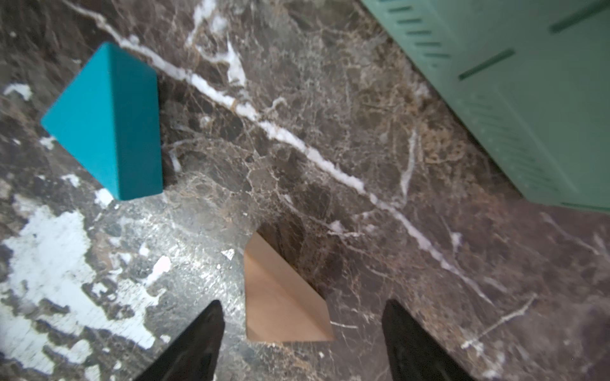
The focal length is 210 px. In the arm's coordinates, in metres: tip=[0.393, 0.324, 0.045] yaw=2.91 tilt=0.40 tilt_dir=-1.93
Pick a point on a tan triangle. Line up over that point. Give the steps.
Tan triangle: at (280, 296)
Spot straight below the gripper: (303, 307)
Offset right in the picture ~ -0.011 m
Offset up in the picture ~ 0.006 m
Picture right, in the arm's axes = (cos(yaw), sin(yaw)) = (cos(2.91), sin(2.91)) = (-0.973, 0.230)
Picture up, in the arm's axes = (-sin(yaw), cos(yaw)) = (-0.230, -0.973)
Move = offset right * picture right + offset up * picture up = -0.011 * (-0.973, 0.230) + 0.006 * (-0.230, -0.973) = (0.009, -0.008) m
Goal = tip + move = (0.393, 0.324) + (0.009, -0.008) = (0.402, 0.316) m
Distance to move = sqrt(0.009**2 + (-0.008)**2) = 0.012 m
Lined up before the move (within 0.02 m)? 0.012 < 0.02, so yes
